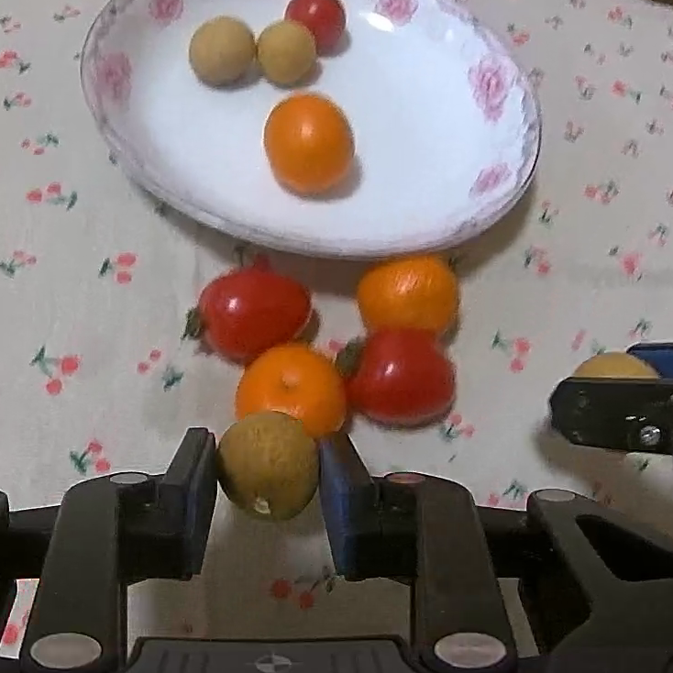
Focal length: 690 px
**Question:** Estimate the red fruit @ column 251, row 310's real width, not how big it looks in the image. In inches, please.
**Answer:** 1.3

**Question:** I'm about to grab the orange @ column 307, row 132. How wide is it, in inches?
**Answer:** 1.3

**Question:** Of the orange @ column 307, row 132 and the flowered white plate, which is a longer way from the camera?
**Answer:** flowered white plate

